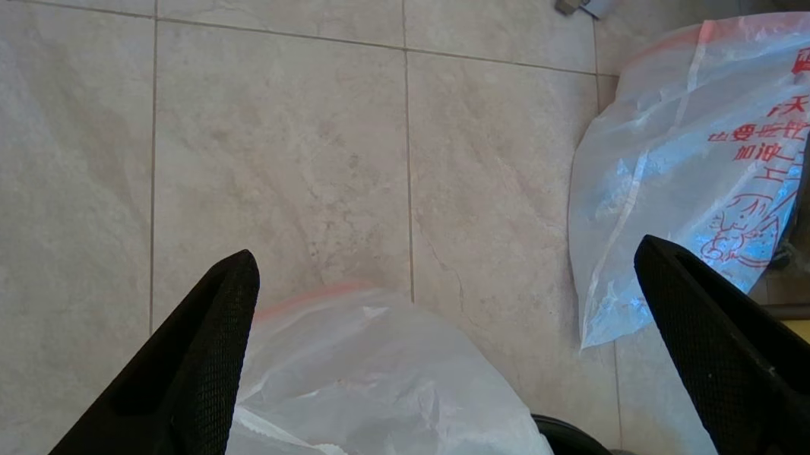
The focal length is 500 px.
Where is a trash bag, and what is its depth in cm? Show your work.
Location: (689, 153)
Opposite edges: (613, 103), (792, 204)
Apparent size = √((792 − 613)² + (204 − 103)²) = 206 px
Actual size ≈ 25.3 cm
Distance = focal length × actual size / apparent size = 500 × 25.3 / 206 = 61.4 cm
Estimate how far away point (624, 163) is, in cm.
64.4
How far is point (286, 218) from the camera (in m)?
0.610
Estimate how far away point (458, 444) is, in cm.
32.0
